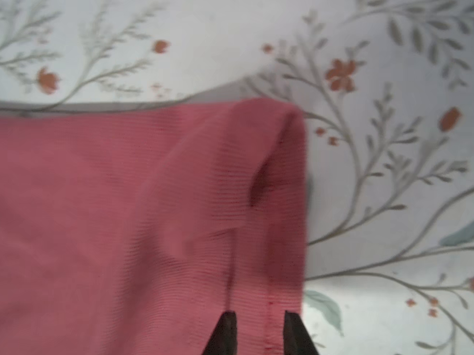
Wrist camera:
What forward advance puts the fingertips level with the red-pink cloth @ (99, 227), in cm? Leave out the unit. 3.6
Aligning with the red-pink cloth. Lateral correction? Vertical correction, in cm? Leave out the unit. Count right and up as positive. [-7.7, +1.9]
